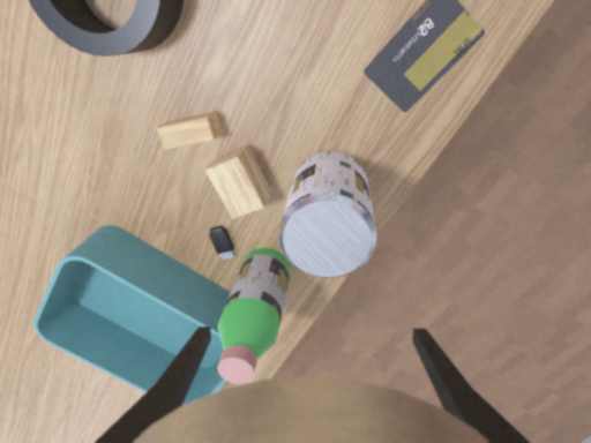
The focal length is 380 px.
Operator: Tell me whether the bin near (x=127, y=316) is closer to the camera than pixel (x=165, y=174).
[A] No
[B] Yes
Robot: A
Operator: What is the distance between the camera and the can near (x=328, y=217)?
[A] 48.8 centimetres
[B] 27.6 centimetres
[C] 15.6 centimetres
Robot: B
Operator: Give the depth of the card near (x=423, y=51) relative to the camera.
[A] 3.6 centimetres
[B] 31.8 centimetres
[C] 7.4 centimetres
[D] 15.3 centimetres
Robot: B
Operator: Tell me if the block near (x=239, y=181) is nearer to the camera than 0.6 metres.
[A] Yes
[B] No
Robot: A
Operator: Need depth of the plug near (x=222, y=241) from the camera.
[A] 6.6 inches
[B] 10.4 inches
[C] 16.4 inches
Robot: C
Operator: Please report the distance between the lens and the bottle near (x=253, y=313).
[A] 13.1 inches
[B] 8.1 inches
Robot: A
